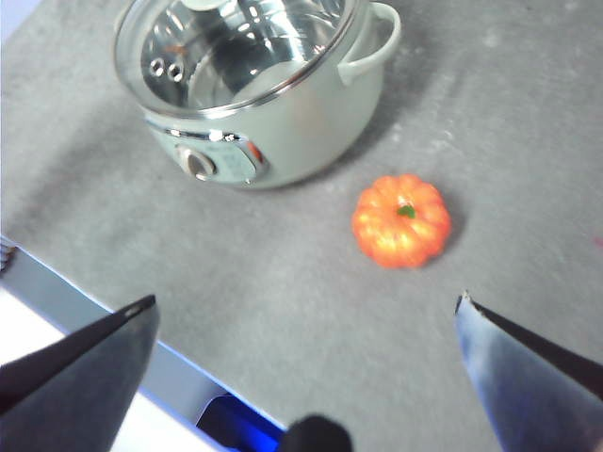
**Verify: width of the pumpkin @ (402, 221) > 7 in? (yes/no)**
No

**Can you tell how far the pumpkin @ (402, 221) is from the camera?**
About 35.0 cm

